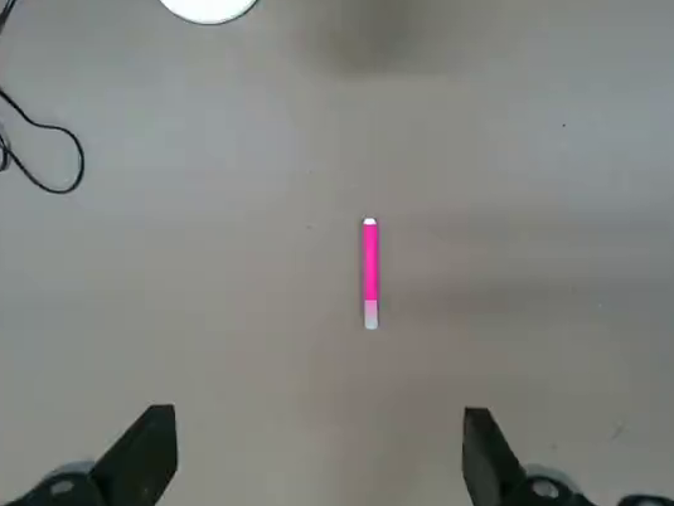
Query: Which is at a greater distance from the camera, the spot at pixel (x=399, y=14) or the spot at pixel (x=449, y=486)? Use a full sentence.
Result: Comparing how far the spot at pixel (x=399, y=14) and the spot at pixel (x=449, y=486) are from the camera, the farther is the spot at pixel (x=449, y=486).
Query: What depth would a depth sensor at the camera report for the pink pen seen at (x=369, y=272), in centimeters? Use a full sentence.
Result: The range from the camera to the pink pen seen at (x=369, y=272) is 58.2cm.
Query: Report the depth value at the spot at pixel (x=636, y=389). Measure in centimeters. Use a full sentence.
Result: By my estimate, the spot at pixel (x=636, y=389) is 60.7cm from the camera.
